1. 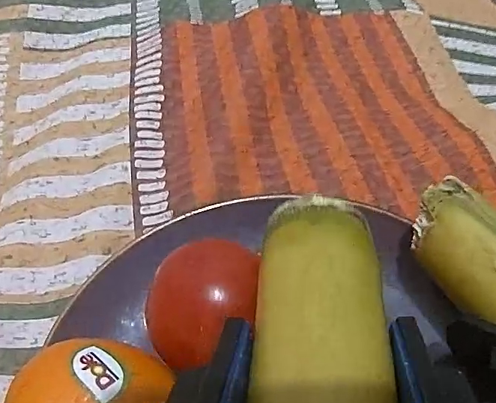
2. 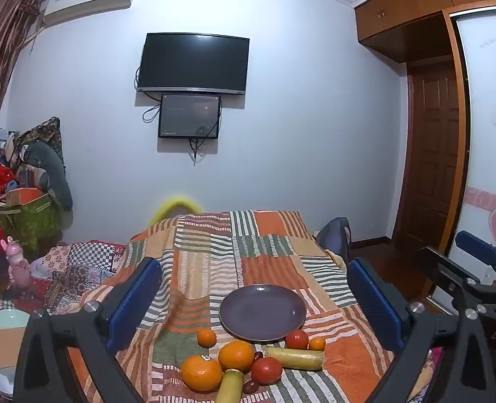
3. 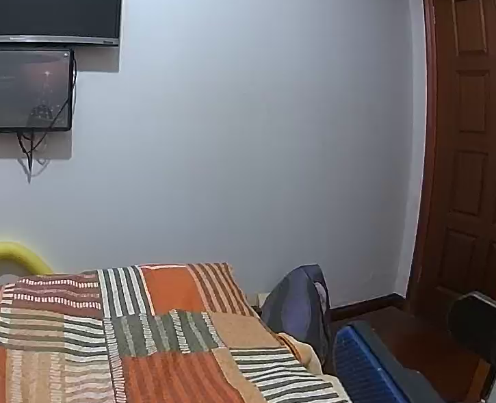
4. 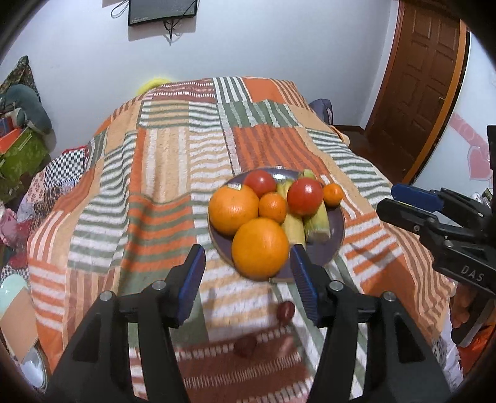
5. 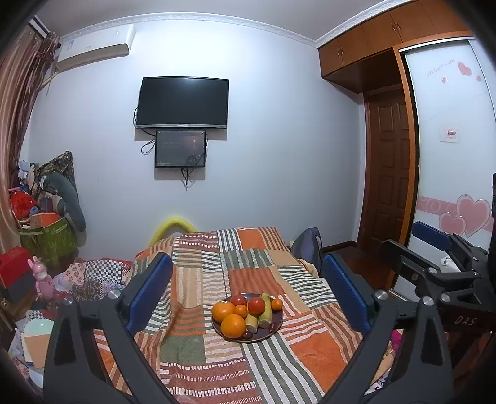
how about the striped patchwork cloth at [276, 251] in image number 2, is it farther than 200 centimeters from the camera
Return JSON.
{"estimate": false}

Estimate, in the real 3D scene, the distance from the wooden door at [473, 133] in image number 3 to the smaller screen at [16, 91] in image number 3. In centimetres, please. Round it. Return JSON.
{"estimate_cm": 210}

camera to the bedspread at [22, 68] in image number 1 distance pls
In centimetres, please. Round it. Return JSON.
{"estimate_cm": 26}

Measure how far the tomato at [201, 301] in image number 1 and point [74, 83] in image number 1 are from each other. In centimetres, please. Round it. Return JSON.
{"estimate_cm": 18}

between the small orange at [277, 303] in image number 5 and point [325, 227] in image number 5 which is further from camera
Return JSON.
{"estimate": "point [325, 227] in image number 5"}

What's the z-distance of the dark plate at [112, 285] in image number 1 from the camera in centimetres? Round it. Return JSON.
{"estimate_cm": 17}

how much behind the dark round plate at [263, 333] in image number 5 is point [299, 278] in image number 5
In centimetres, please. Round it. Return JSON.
{"estimate_cm": 25}

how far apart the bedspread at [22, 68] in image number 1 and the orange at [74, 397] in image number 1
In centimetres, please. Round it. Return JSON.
{"estimate_cm": 22}

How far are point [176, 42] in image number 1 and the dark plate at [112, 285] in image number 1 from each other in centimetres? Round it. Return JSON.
{"estimate_cm": 16}

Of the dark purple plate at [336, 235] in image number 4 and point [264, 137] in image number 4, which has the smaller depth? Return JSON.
{"estimate": "dark purple plate at [336, 235] in image number 4"}

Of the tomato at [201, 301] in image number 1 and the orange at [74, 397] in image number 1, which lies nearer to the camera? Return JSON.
{"estimate": "orange"}

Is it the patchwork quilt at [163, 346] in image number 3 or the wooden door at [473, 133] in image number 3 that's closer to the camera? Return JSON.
{"estimate": "patchwork quilt"}

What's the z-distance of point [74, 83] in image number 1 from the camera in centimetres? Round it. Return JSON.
{"estimate_cm": 26}

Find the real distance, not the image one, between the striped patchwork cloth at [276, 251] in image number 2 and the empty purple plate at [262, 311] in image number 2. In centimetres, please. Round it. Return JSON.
{"estimate_cm": 29}

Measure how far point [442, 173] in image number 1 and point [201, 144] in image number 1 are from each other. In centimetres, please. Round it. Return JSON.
{"estimate_cm": 12}

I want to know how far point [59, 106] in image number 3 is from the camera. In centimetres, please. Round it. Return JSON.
{"estimate_cm": 129}

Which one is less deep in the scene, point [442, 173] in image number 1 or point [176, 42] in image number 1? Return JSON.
{"estimate": "point [442, 173] in image number 1"}

